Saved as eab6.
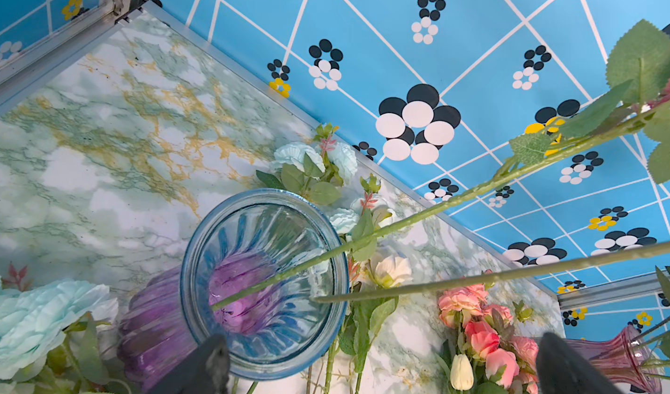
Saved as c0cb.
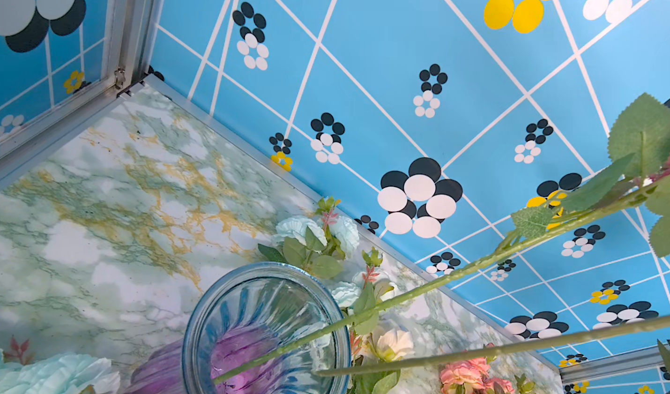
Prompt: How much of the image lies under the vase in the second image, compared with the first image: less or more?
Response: Less

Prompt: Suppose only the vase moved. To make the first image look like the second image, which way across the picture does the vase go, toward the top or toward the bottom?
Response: Toward the bottom

